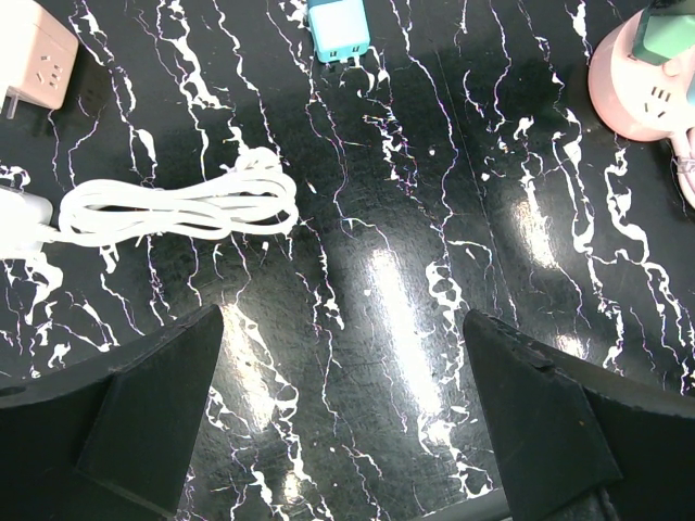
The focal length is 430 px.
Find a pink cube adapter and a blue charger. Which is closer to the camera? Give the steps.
Pink cube adapter: pixel (33, 60), depth ≈ 28.0 cm
Blue charger: pixel (339, 30), depth ≈ 31.3 cm
Depths: 28.0 < 31.3
Closer to the camera: pink cube adapter
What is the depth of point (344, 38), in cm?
31.4
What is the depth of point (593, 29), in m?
0.353
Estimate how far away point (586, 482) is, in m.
0.075
